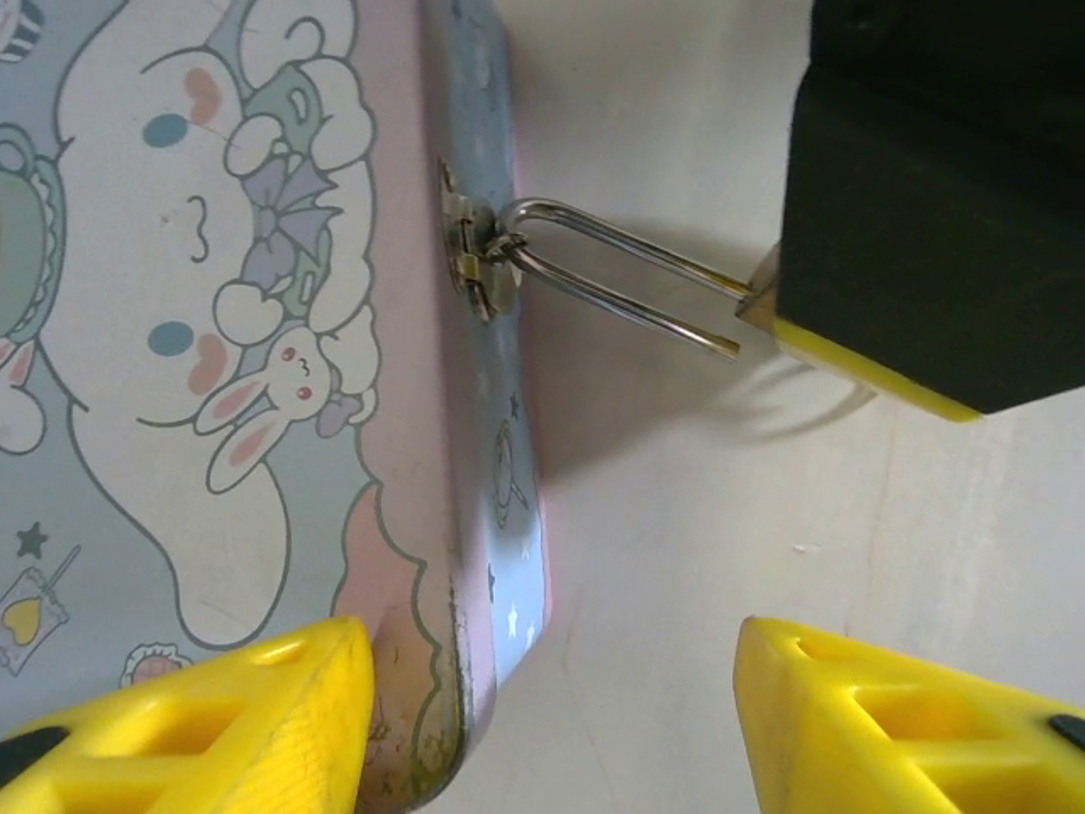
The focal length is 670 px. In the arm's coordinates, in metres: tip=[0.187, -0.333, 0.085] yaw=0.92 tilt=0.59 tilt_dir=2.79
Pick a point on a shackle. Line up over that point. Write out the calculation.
Shackle: pixel (619, 280)
Going straight down, the gripper lands at: (611, 580)
Gap right in the picture ≈ 0.004 m
Gap up in the picture ≈ 0.074 m
Picture right, in the arm's axes = (cos(yaw), sin(yaw)) = (cos(0.92), sin(0.92)) = (0.606, 0.796)
Picture up, in the arm's axes = (-sin(yaw), cos(yaw)) = (-0.796, 0.606)
Move = gap right × picture right + gap up × picture up = 0.004 × (0.606, 0.796) + 0.074 × (-0.796, 0.606) = (-0.056, 0.048) m
Target = tip + move = (0.187, -0.333) + (-0.056, 0.048) = (0.131, -0.285) m
Distance to move = √((-0.056)² + 0.048²) = 0.074 m
Lined up to begin with (within 0.02 m)? 0.074 ≥ 0.02, so no
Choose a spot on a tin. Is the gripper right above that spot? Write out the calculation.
Tin: pixel (204, 340)
Going straight down, the gripper lands at: (611, 580)
Gap right in the picture ≈ -0.063 m
Gap up in the picture ≈ 0.050 m
Picture right, in the arm's axes = (cos(yaw), sin(yaw)) = (cos(0.92), sin(0.92)) = (0.606, 0.796)
Picture up, in the arm's axes = (-sin(yaw), cos(yaw)) = (-0.796, 0.606)
Move = gap right × picture right + gap up × picture up = -0.063 × (0.606, 0.796) + 0.050 × (-0.796, 0.606) = (-0.078, -0.020) m
Target = tip + move = (0.187, -0.333) + (-0.078, -0.020) = (0.109, -0.353) m
Distance to move = √((-0.078)² + (-0.020)²) = 0.081 m
Lined up (within 0.02 m)? 0.081 ≥ 0.02, so no
